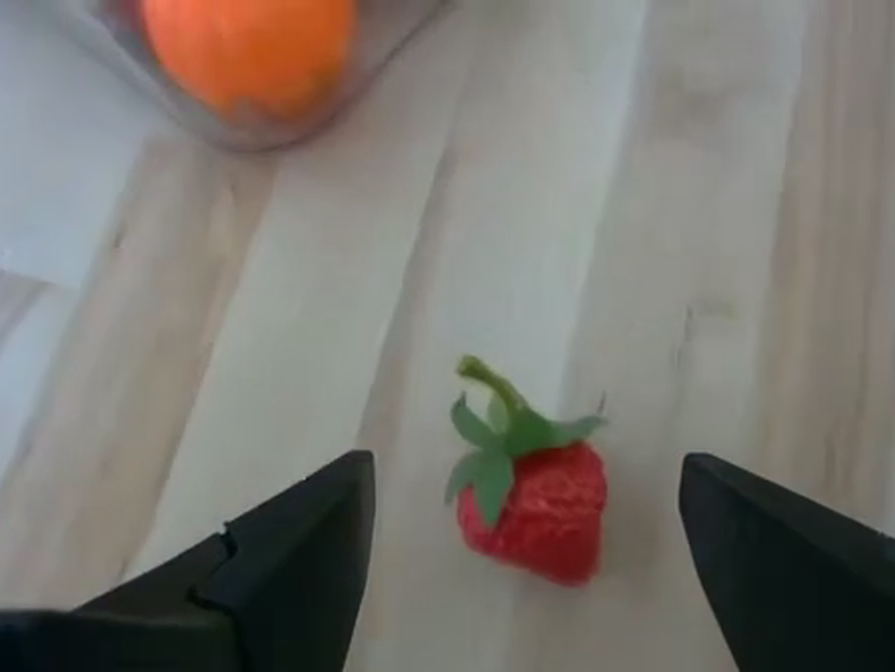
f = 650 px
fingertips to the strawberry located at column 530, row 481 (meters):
0.016
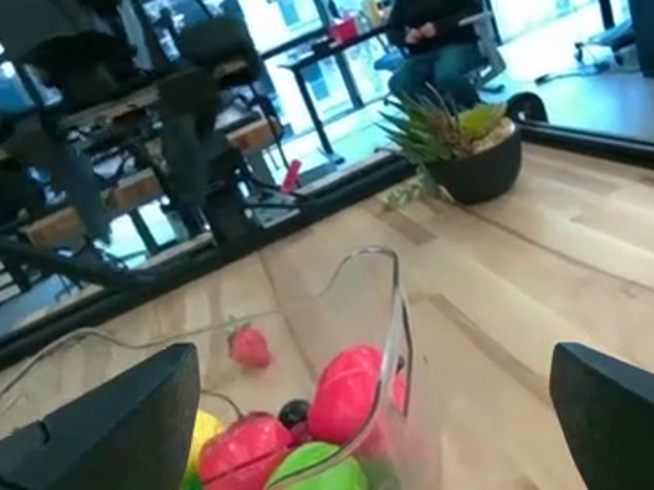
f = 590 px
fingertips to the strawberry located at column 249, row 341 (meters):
0.394
